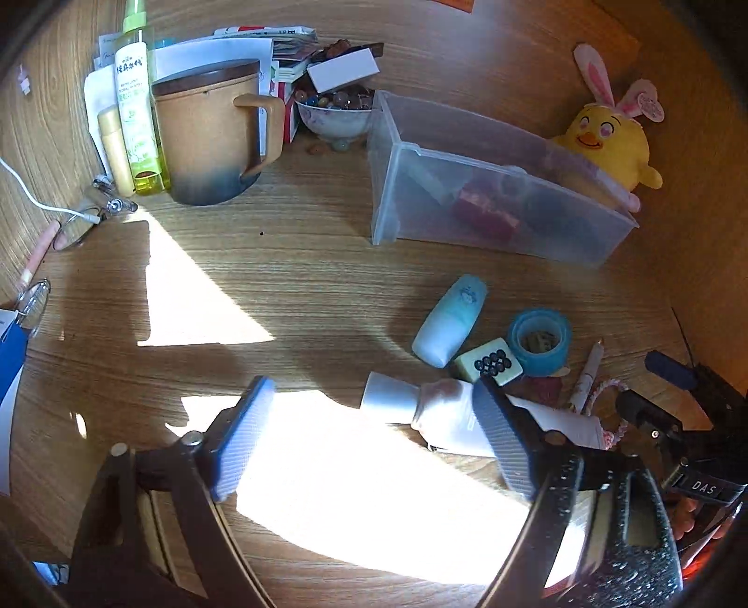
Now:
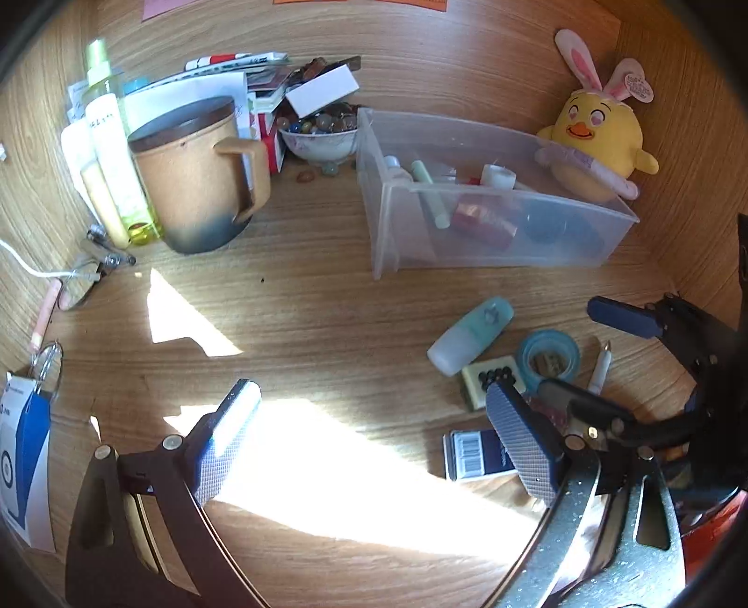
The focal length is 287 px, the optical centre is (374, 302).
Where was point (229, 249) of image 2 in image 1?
[232, 204]
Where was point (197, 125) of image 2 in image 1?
[221, 76]
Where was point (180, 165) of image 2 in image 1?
[199, 111]
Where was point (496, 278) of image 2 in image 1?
[493, 261]
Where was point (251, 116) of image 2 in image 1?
[271, 84]
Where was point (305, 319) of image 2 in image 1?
[298, 272]
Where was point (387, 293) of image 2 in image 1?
[384, 258]
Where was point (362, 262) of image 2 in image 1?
[362, 228]
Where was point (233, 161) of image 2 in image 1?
[250, 116]
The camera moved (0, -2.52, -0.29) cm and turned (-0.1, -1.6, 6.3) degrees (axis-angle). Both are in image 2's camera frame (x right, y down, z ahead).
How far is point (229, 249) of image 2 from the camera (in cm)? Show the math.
Match in image 1: (232, 204)
Lens distortion: too large to triangulate
Depth ≈ 21.8 cm
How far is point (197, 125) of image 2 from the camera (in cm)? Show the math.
Match in image 1: (221, 76)
Lens distortion: too large to triangulate
Depth ≈ 13.2 cm
